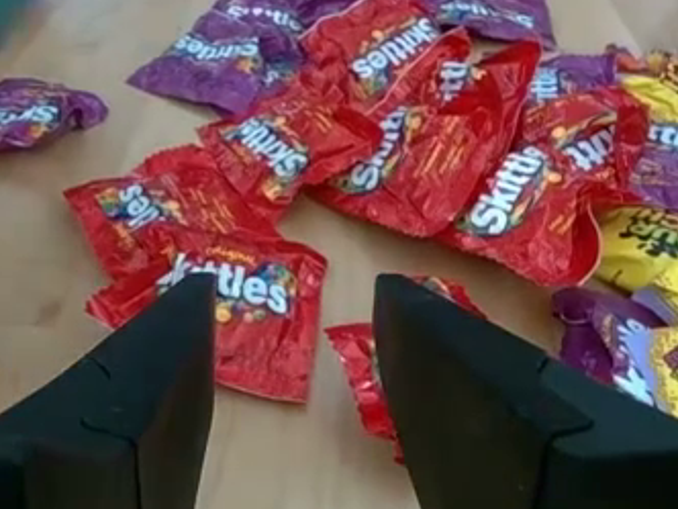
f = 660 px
- Hey, can you tell me if the red packet near (303, 140) is wider than 40 mm? (yes/no)
- yes
- Would a person carrying the purple packet near (25, 111) over to the red packet near (303, 140) have to move it toward the right or the left side of the photo?
- right
